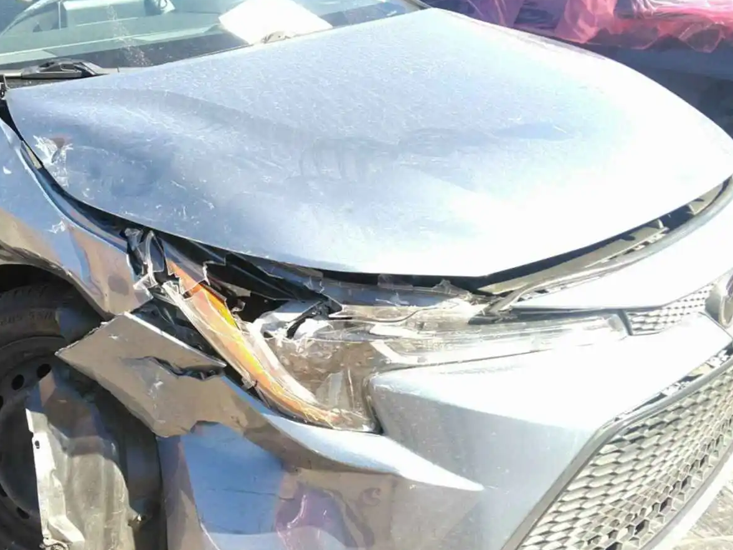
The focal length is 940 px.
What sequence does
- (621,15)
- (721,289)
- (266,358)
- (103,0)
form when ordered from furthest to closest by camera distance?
(621,15)
(103,0)
(721,289)
(266,358)

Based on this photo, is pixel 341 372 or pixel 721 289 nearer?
pixel 341 372

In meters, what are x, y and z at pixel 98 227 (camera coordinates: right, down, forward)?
(-0.51, -0.09, 1.76)

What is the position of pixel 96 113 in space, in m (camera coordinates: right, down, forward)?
(-0.57, -0.34, 1.94)

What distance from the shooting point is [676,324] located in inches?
71.5

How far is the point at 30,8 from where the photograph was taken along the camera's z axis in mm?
2441

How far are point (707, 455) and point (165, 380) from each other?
122 centimetres

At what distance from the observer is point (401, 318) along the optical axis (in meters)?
1.63

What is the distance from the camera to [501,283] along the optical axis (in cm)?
170

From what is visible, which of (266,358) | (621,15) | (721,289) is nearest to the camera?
(266,358)

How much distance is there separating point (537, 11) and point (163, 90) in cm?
288

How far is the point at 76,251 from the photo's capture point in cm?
177

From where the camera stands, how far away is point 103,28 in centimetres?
248

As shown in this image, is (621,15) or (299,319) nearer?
(299,319)

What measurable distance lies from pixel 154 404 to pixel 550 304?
2.40 feet

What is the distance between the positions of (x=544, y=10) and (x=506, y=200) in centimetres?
300

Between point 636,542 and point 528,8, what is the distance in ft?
10.4

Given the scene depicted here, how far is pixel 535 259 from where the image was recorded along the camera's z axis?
169 cm

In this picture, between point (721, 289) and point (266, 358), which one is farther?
point (721, 289)

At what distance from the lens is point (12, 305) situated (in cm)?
197

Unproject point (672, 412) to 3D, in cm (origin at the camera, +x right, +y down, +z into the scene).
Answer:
(57, 26, 181)

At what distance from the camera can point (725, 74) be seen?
13.0 feet

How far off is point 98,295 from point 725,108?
3.05 m
